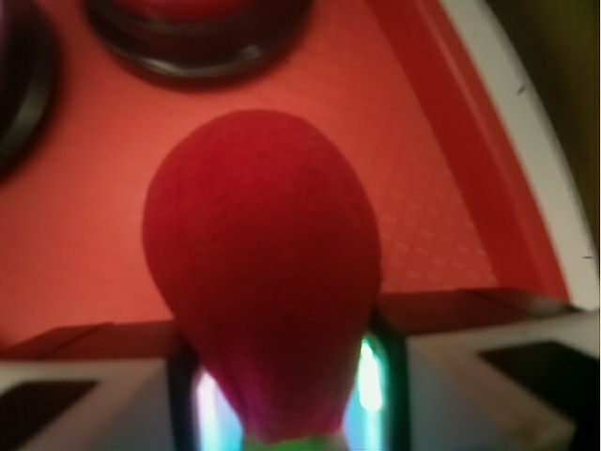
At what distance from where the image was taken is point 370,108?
0.12 metres

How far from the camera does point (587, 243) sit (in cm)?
13.3

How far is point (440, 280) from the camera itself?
4.69 inches

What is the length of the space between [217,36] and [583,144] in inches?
6.54

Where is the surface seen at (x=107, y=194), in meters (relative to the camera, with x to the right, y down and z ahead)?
(-0.062, -0.012, 0.106)

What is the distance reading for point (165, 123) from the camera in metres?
0.11

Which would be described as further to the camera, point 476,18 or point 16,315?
point 476,18

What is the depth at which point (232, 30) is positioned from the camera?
92 millimetres

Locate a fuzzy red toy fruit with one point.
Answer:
(263, 253)

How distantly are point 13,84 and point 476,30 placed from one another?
183 millimetres

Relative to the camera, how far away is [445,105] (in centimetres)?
11.4

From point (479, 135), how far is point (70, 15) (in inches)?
6.26

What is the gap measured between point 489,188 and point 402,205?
0.03m

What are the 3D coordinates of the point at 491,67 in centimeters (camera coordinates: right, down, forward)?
(9.3, -7.3, 13.1)

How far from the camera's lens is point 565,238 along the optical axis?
0.431 feet

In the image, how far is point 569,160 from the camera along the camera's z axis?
13.3cm

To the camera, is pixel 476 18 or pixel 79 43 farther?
pixel 476 18
